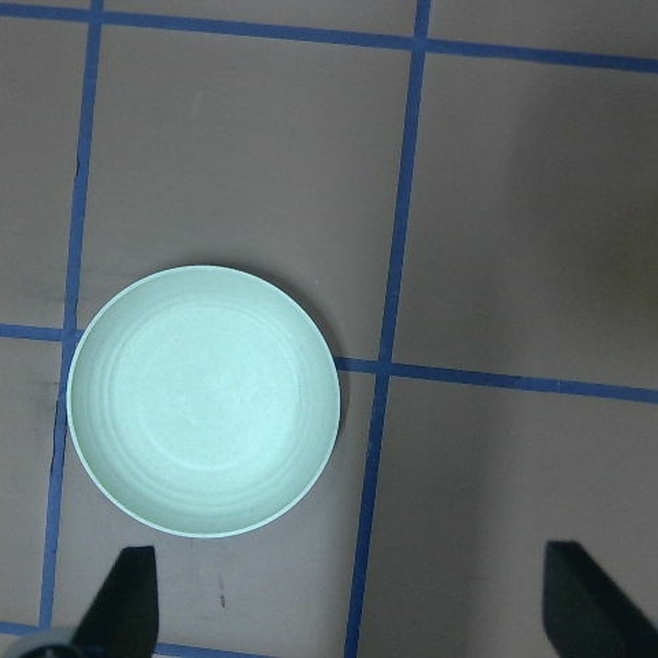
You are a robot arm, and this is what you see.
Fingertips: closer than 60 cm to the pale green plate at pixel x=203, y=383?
yes

